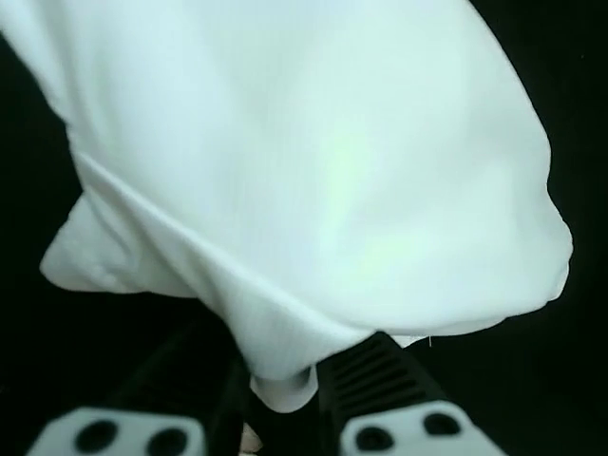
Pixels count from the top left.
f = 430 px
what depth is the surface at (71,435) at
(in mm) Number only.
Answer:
70
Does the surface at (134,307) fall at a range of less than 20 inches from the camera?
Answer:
yes
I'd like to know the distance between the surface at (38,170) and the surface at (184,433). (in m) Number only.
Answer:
0.177
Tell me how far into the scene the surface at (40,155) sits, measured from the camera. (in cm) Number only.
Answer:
20.1
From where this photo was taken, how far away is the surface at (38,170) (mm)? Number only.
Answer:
204
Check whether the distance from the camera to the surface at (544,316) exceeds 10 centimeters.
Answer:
yes
